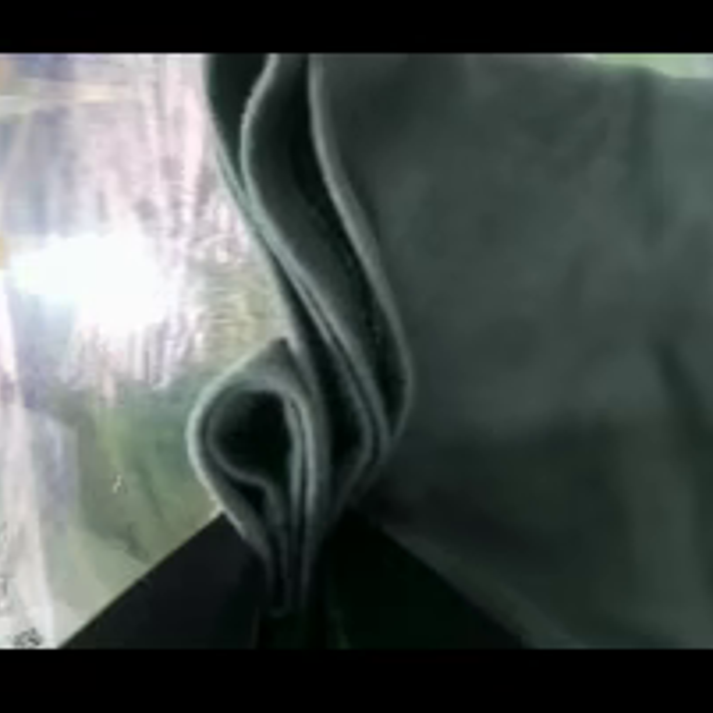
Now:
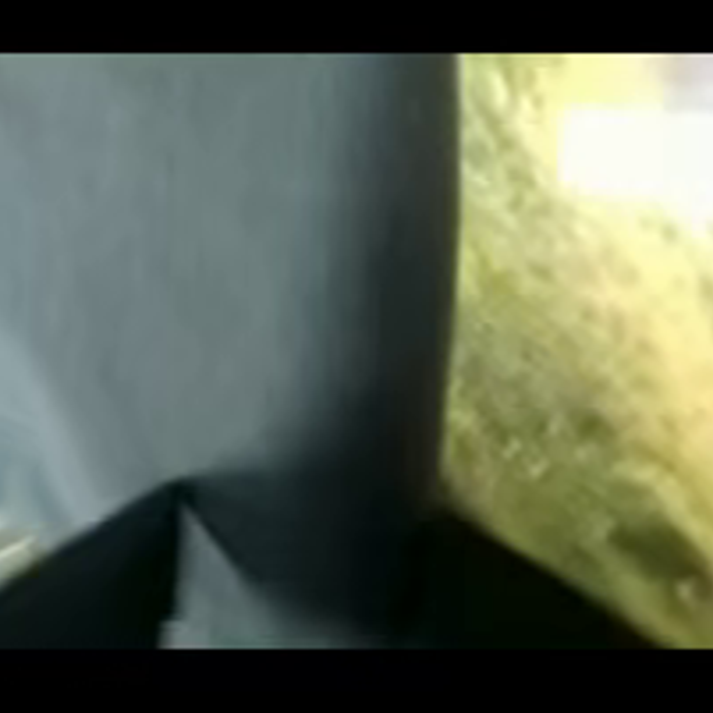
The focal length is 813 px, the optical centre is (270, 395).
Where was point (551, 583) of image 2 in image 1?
on the gripper
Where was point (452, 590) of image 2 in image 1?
on the gripper
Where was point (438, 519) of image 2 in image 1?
on the gripper
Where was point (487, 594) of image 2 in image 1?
on the gripper
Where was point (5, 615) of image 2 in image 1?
on the gripper
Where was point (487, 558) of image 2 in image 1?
on the gripper
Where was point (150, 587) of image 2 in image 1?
on the gripper
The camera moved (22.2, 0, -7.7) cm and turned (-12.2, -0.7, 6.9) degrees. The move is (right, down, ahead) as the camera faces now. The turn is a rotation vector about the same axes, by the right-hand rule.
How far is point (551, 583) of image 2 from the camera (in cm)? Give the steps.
Same point in image 1: it moves with the camera, so can't triangulate
Depth by eye ~ 11.8 cm
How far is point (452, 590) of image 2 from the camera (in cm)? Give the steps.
Same point in image 1: it moves with the camera, so can't triangulate
Depth by eye ~ 12.4 cm
